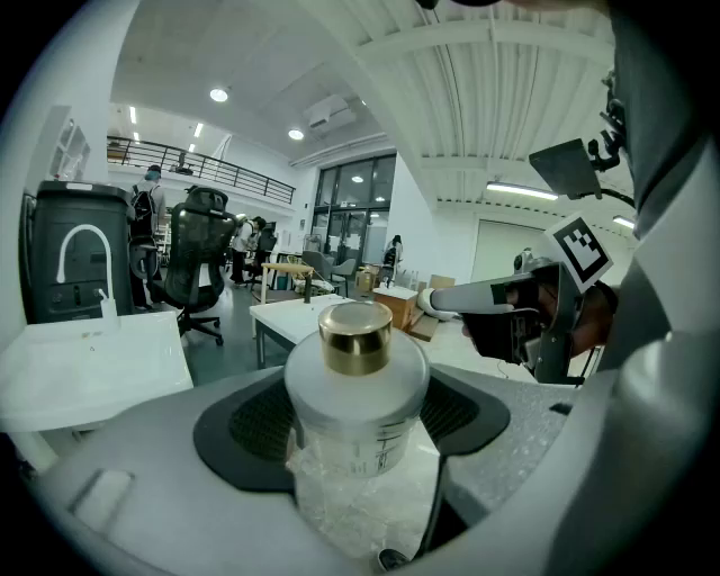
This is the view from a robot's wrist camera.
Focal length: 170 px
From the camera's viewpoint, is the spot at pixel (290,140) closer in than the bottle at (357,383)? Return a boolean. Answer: False
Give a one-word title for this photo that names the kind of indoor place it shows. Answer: Workshop
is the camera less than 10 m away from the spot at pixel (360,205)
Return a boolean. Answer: True
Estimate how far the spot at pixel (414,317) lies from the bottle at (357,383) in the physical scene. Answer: About 3.01 m.
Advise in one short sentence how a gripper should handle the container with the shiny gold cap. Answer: Grip it gently around its body and keep it upright, without squeezing too hard.
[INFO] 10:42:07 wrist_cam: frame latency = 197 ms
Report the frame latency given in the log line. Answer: 197 ms
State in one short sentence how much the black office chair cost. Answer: The photo can't show what the chair cost, so I can't tell.
